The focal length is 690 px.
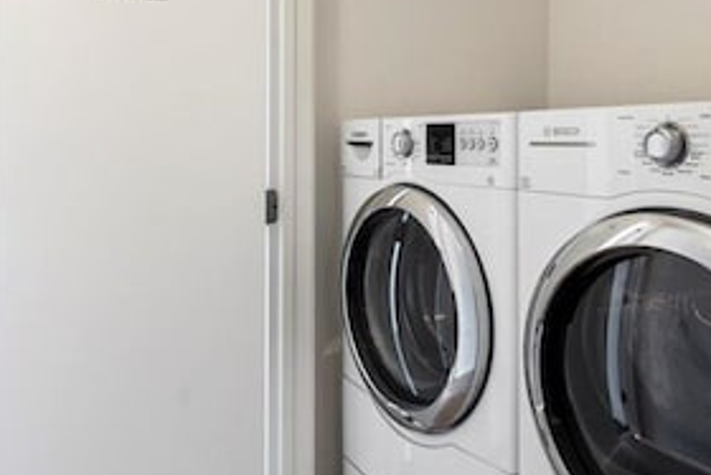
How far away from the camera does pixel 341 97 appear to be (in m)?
2.00

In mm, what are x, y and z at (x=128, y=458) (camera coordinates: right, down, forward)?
(-551, 521, 1670)

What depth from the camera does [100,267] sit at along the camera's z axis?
5.26ft

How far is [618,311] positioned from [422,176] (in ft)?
1.78

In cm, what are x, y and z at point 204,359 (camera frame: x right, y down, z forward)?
(-38, 30, 173)

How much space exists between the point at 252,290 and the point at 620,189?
0.98 meters

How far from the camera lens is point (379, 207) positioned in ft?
5.61

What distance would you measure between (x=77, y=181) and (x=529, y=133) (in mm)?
1011

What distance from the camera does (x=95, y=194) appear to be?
1.58 metres

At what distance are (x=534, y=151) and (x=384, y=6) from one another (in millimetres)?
977

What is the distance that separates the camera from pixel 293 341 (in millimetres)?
1873

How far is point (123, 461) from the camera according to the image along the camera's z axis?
5.46 feet

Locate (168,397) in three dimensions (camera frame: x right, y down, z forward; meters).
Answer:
(-0.46, 0.38, 1.70)

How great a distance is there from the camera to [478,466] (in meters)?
1.47

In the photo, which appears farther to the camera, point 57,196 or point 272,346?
point 272,346

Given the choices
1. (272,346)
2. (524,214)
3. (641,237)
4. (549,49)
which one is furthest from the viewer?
(549,49)

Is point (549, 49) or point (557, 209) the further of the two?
point (549, 49)

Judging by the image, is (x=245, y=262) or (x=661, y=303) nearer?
(x=661, y=303)

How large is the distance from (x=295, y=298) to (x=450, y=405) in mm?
547

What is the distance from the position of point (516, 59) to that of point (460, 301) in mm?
1181

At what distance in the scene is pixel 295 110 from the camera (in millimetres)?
1803

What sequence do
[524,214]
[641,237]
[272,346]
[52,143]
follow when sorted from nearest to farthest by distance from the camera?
[641,237]
[524,214]
[52,143]
[272,346]

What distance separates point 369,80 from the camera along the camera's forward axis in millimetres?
2039
